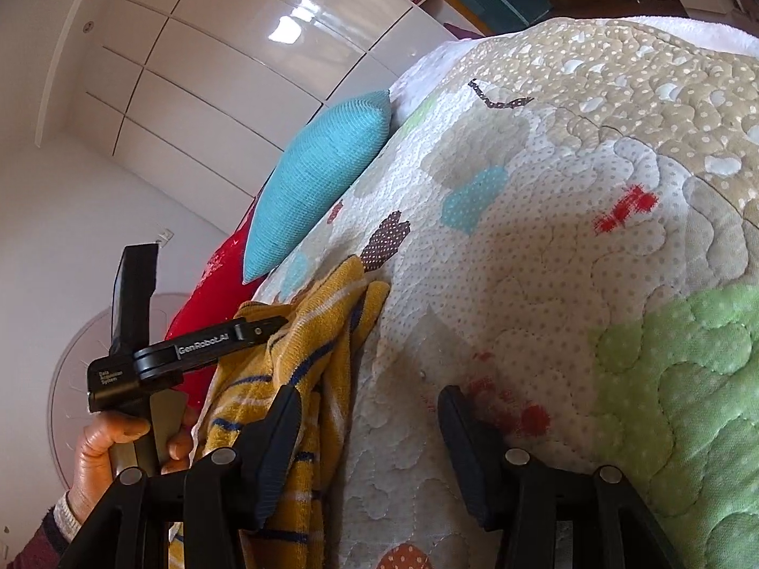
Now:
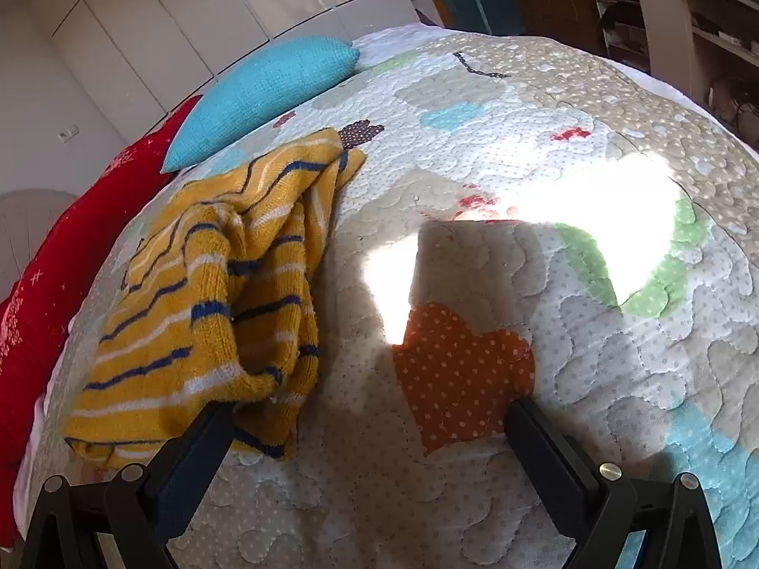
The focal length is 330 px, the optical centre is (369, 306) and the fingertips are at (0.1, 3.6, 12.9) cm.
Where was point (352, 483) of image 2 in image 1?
out of view
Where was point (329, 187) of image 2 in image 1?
[341, 367]
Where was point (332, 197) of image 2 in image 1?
[348, 372]
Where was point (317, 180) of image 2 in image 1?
[328, 364]
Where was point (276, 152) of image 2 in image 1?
[291, 329]
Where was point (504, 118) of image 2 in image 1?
[531, 191]
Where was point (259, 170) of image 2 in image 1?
[275, 359]
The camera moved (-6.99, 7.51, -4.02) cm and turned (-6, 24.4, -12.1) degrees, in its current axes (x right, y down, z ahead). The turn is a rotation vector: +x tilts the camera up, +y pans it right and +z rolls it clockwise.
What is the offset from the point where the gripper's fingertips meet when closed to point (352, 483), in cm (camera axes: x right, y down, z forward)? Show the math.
Same point in image 1: out of view, so can't triangulate
Estimated depth ≈ 10.6 cm
Right of the camera ≈ -0.6 cm
Down from the camera ≈ 6.3 cm
From the fingertips = (right, down, depth) − fingertips = (-0.6, 6.3, 10.6) − (0.1, 3.6, 12.9) = (-0.7, 2.7, -2.3) cm
Would the fingertips close on that exact spot? no
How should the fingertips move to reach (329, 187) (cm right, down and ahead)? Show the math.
Same point in image 1: (341, 367)
Lens distortion: small
Corrected for the turn = (341, 367) rotated by (6, -24.4, 12.1) degrees = (176, 313)
Shift in x = 176 − 329 = -153 px
Pixels from centre = 176 − 369 = -193 px
Depth = (focal length × move right − pixels from centre × move ahead) ÷ shift = (330 × (-6.99) − (-193) × (-4.02)) ÷ (-153) = (-2306.7 − 775.86) ÷ (-153) = -3082.56 ÷ (-153) = 20.1 cm
Right of the camera ≈ -2.6 cm
Down from the camera ≈ -7.7 cm
From the fingertips = (right, down, depth) − fingertips = (-2.6, -7.7, 20.1) − (0.1, 3.6, 12.9) = (-2.7, -11.3, 7.2) cm
Would the fingertips close on that exact spot? no
